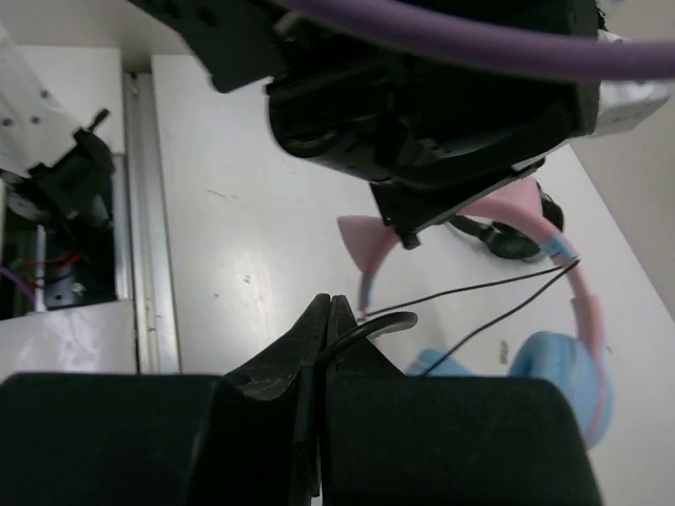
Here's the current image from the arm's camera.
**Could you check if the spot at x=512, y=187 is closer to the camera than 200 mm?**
No.

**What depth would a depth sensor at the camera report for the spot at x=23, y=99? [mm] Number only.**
308

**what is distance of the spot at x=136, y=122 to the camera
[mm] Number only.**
572

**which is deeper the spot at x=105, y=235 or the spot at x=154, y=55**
spot at x=154, y=55

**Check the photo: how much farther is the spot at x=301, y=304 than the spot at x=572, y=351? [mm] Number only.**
218

